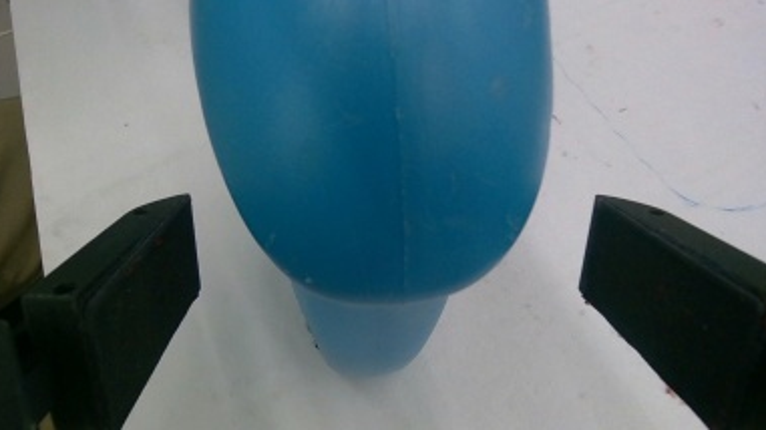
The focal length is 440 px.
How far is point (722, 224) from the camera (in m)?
0.213
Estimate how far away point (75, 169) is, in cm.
23.6
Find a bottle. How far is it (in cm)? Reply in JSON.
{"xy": [374, 119], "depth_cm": 4.9}
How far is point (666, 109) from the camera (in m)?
0.244
